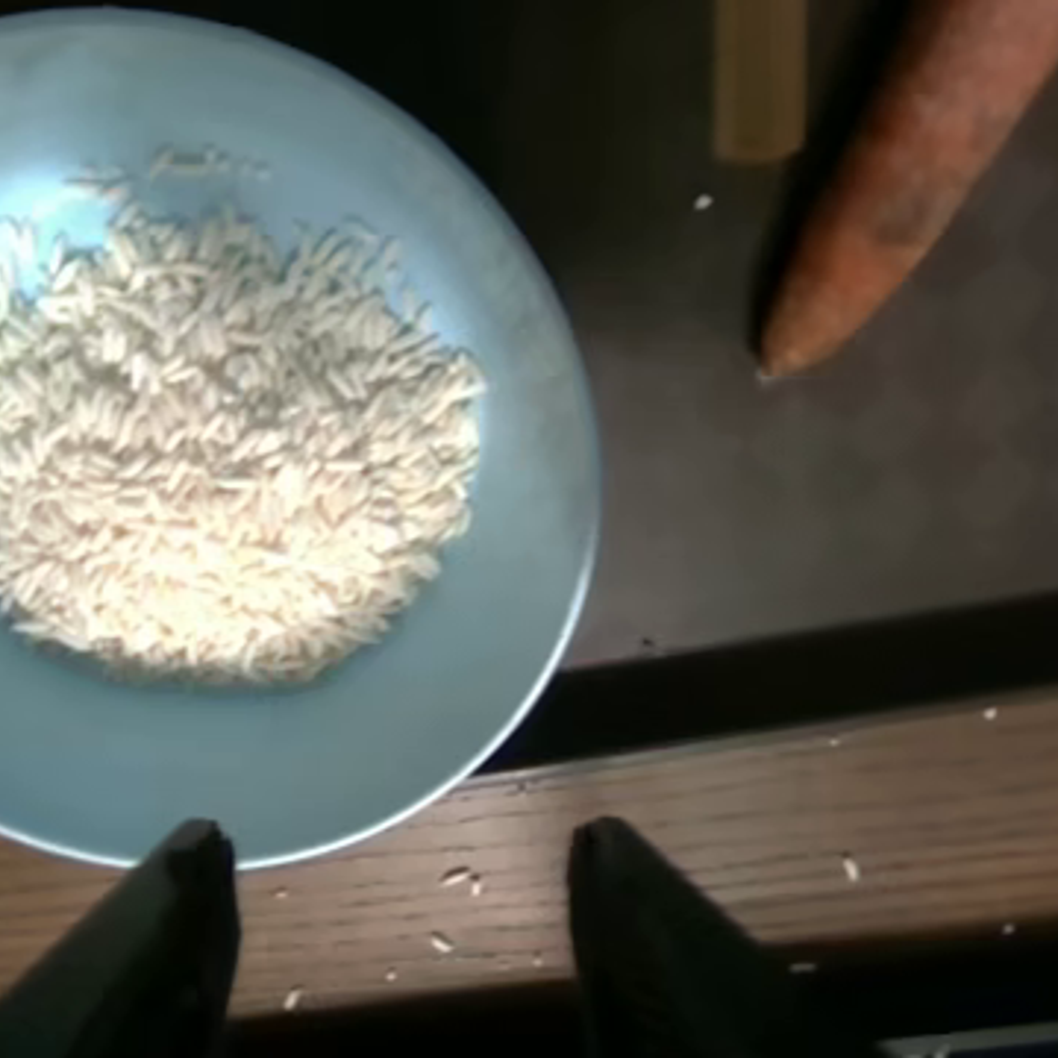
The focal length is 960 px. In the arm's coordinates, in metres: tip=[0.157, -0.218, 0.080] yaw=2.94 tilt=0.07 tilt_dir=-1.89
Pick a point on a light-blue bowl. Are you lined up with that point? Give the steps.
Light-blue bowl: pixel (74, 759)
Going straight down, the gripper lands at: (384, 566)
Error right in the picture ≈ -0.051 m
Error up in the picture ≈ -0.028 m
Picture right, in the arm's axes = (cos(yaw), sin(yaw)) = (cos(2.94), sin(2.94)) = (-0.980, 0.200)
Picture up, in the arm's axes = (-sin(yaw), cos(yaw)) = (-0.200, -0.980)
Move = error right * picture right + error up * picture up = -0.051 * (-0.980, 0.200) + (-0.028) * (-0.200, -0.980) = (0.056, 0.017) m
Goal = tip + move = (0.157, -0.218) + (0.056, 0.017) = (0.213, -0.201) m
Length of the move = sqrt(0.056^2 + 0.017^2) = 0.059 m
Lined up (within 0.02 m)? 0.059 >= 0.02, so no
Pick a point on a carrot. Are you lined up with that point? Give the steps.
Carrot: pixel (983, 48)
Going straight down, the gripper lands at: (384, 566)
Error right in the picture ≈ 0.079 m
Error up in the picture ≈ 0.081 m
Picture right, in the arm's axes = (cos(yaw), sin(yaw)) = (cos(2.94), sin(2.94)) = (-0.980, 0.200)
Picture up, in the arm's axes = (-sin(yaw), cos(yaw)) = (-0.200, -0.980)
Move = error right * picture right + error up * picture up = 0.079 * (-0.980, 0.200) + 0.081 * (-0.200, -0.980) = (-0.094, -0.064) m
Goal = tip + move = (0.157, -0.218) + (-0.094, -0.064) = (0.063, -0.282) m
Length of the move = sqrt((-0.094)^2 + (-0.064)^2) = 0.114 m
Lined up (within 0.02 m)? 0.114 >= 0.02, so no
